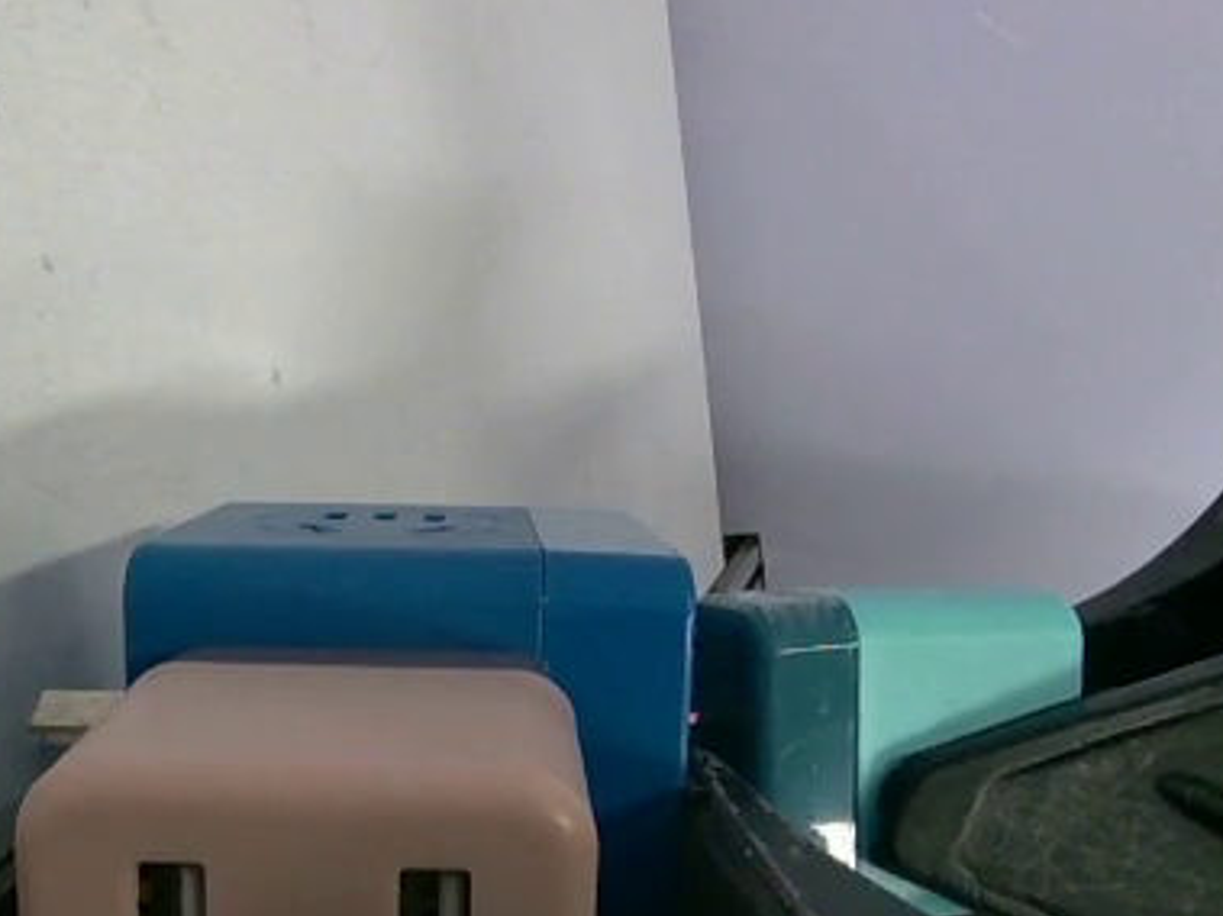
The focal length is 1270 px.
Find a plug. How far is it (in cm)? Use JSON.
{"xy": [311, 882], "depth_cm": 9.0}
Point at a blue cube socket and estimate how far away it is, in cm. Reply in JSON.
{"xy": [582, 595], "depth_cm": 11.9}
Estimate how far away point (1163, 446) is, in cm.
61.2
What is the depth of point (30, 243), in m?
0.168
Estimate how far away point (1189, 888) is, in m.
0.154
